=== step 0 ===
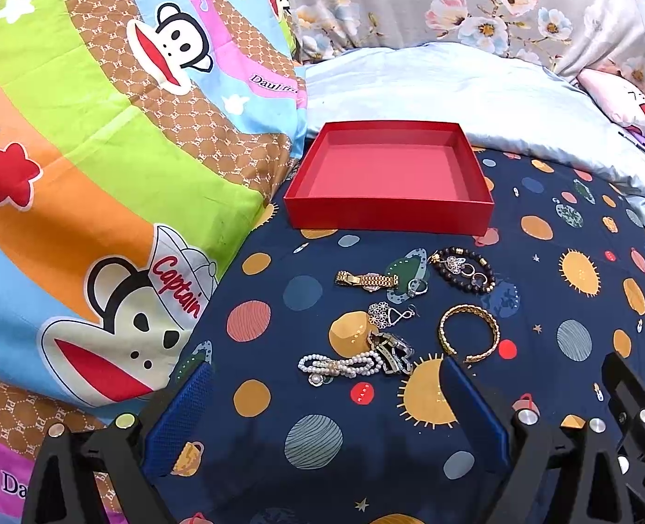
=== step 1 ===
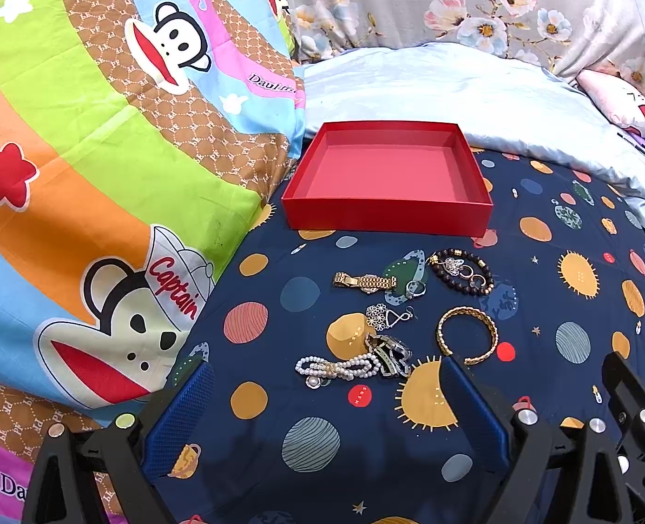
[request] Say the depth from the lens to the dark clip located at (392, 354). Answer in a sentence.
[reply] It's 0.225 meters away.
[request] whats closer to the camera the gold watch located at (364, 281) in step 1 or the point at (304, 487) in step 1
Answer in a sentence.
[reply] The point at (304, 487) in step 1 sits closer.
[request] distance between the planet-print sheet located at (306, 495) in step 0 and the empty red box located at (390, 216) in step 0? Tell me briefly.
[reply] Best guess: 0.286 meters.
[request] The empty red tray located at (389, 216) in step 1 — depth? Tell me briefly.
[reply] 0.310 meters from the camera.
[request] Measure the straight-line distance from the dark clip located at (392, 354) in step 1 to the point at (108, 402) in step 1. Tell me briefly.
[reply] Somewhere around 0.265 meters.
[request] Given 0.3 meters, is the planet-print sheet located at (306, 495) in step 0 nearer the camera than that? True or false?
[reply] True.
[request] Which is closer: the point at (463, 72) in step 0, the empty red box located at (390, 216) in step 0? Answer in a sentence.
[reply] The empty red box located at (390, 216) in step 0 is closer.
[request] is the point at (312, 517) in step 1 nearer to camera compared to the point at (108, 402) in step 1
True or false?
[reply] True.
